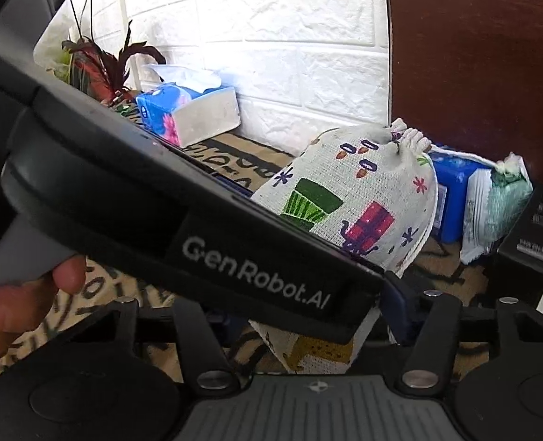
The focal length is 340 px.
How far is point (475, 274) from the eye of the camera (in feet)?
0.629

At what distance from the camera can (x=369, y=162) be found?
0.147 meters

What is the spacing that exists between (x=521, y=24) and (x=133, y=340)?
257mm

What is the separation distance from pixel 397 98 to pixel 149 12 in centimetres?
53.6

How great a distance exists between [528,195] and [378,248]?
144mm

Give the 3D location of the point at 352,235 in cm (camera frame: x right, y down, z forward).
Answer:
(3.2, 0.6, 13.6)

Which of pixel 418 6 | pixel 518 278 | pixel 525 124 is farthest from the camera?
pixel 418 6

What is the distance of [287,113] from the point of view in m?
0.399

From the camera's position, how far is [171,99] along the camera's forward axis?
17.02 inches

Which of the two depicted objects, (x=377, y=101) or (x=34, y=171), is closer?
(x=34, y=171)

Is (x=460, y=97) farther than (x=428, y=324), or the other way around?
(x=460, y=97)

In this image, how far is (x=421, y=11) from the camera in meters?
0.208

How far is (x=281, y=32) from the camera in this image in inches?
13.49

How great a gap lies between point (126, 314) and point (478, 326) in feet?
0.309

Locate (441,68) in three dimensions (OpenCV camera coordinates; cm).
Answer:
(12.5, -11.3, 22.0)

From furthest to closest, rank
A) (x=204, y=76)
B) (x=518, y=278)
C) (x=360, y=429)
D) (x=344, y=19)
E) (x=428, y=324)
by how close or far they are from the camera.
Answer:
(x=204, y=76) → (x=344, y=19) → (x=518, y=278) → (x=428, y=324) → (x=360, y=429)

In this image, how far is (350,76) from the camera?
30.6 centimetres

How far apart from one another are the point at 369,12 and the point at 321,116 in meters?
0.129

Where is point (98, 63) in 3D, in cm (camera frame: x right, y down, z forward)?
(-34.4, -29.0, 56.6)

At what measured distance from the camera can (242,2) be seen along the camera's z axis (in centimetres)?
36.3

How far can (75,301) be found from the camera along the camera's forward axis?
0.235 metres

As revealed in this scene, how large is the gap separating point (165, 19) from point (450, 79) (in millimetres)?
504

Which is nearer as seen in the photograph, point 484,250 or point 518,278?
point 518,278
